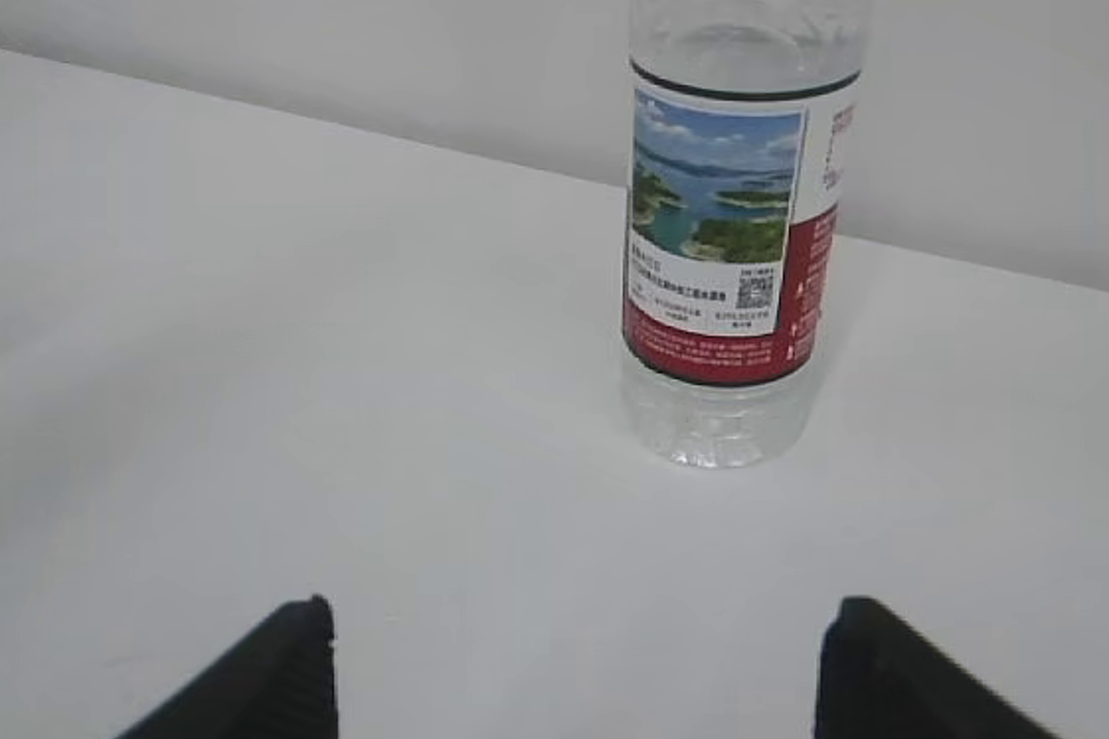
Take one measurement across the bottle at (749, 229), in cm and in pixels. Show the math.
Actual size ~ 5.8 cm
Endpoints: (630, 226), (833, 232)
Size in pixels = sqrt((833 - 630)**2 + (232 - 226)**2) = 203 px
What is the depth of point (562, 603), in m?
0.275
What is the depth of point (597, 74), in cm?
47.9
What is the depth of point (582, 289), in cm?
41.1
